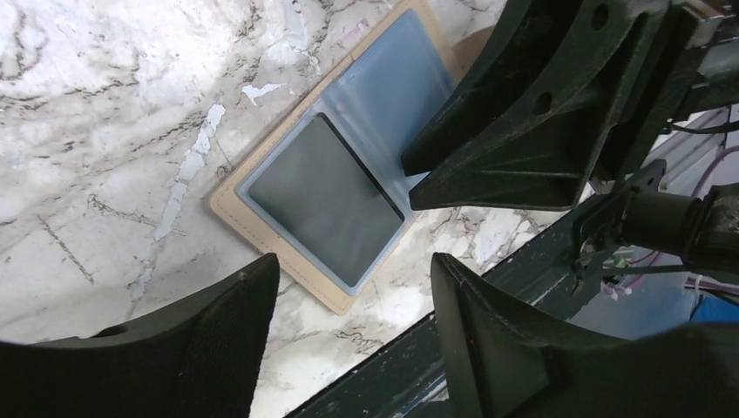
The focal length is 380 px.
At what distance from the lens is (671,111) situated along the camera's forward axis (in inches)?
5.69

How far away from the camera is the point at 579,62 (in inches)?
5.07

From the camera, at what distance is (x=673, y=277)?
593 millimetres

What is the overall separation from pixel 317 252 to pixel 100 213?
3.83 inches

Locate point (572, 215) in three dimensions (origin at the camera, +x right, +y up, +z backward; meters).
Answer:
(0.196, -0.002, -0.367)

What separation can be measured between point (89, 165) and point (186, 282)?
0.205 ft

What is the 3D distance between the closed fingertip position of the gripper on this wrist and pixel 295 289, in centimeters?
7.0

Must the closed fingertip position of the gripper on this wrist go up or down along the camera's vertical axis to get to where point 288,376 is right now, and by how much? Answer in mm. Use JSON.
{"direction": "down", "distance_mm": 75}

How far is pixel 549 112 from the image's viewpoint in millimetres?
143

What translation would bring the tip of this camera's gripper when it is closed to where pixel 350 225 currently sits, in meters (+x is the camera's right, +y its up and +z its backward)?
(-0.005, 0.012, -0.061)

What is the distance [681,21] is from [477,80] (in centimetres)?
7.7

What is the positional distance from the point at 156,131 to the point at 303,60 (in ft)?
0.24

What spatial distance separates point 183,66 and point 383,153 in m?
0.10

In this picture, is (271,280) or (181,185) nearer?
(271,280)

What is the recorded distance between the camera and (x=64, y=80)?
0.433ft

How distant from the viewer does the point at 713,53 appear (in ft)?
0.46

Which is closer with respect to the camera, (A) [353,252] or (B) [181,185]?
(B) [181,185]

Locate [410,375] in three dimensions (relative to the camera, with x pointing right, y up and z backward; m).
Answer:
(0.027, -0.118, -0.275)

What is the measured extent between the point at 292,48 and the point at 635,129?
0.503 feet

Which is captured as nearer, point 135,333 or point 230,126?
point 135,333

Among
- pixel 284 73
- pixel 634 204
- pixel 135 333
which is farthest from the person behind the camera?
pixel 634 204

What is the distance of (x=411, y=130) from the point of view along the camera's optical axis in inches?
8.67

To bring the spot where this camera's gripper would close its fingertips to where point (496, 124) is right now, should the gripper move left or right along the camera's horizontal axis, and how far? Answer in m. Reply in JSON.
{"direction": "right", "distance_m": 0.060}

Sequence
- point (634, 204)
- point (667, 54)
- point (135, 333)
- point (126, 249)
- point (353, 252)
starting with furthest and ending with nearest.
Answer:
point (634, 204)
point (353, 252)
point (126, 249)
point (667, 54)
point (135, 333)

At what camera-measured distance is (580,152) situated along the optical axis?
0.533 ft

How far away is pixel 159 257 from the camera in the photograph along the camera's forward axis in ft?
0.53

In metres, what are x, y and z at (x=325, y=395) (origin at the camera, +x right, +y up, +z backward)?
(-0.030, -0.114, -0.235)
